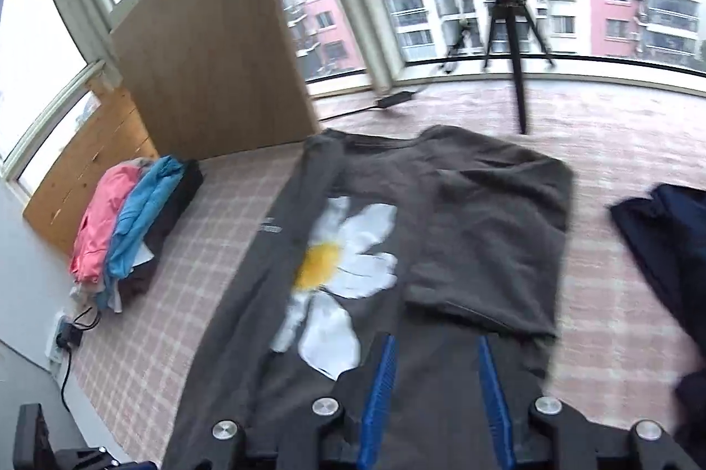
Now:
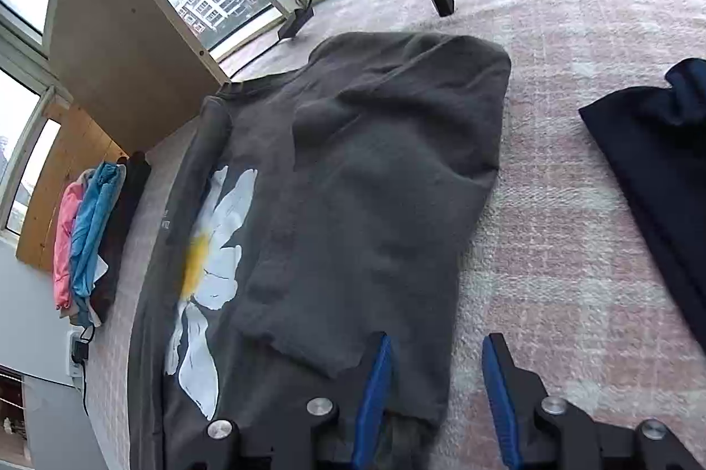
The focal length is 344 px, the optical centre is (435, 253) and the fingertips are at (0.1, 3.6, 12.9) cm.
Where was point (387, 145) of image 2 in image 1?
[515, 211]
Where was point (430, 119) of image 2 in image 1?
[540, 202]
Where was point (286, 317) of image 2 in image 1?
[455, 296]
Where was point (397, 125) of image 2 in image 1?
[517, 200]
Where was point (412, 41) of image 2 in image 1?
[512, 149]
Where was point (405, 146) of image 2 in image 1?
[528, 214]
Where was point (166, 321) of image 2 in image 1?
[283, 305]
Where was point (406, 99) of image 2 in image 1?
[527, 188]
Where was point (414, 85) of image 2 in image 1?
[530, 180]
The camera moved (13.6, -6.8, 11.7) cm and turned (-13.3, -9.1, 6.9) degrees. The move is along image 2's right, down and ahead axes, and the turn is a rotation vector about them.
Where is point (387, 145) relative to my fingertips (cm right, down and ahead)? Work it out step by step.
In image 1: (515, 211)
Lens distortion: small
Corrected for the turn = (515, 211) rotated by (13.3, 9.1, -6.9) degrees = (571, 107)
Parallax in x = 571 - 387 = 184 px
Pixels from centre = 571 - 435 = 136 px
Depth = (focal length * move right - pixels from centre * move ahead) / parallax = (344 * 13.6 - 136 * 11.7) / 184 = (4678.4 - 1591.2) / 184 = 3087.2 / 184 = 16.8 cm
Right of the camera: about -2.4 cm
Down from the camera: about -5.5 cm
From the fingertips = (right, down, depth) - fingertips = (-2.4, -5.5, 16.8) - (0.1, 3.6, 12.9) = (-2.5, -9.1, 3.9) cm
Would closing now pinch that exact spot? no
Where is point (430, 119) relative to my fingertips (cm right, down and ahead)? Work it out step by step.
In image 1: (540, 202)
Lens distortion: small
Corrected for the turn = (540, 202) rotated by (13.3, 9.1, -6.9) degrees = (600, 91)
Parallax in x = 600 - 430 = 170 px
Pixels from centre = 600 - 435 = 165 px
Depth = (focal length * move right - pixels from centre * move ahead) / parallax = (344 * 13.6 - 165 * 11.7) / 170 = (4678.4 - 1930.5) / 170 = 2747.9 / 170 = 16.2 cm
Right of the camera: about -0.3 cm
Down from the camera: about -6.7 cm
From the fingertips = (right, down, depth) - fingertips = (-0.3, -6.7, 16.2) - (0.1, 3.6, 12.9) = (-0.4, -10.3, 3.3) cm
Would closing now pinch that exact spot? no
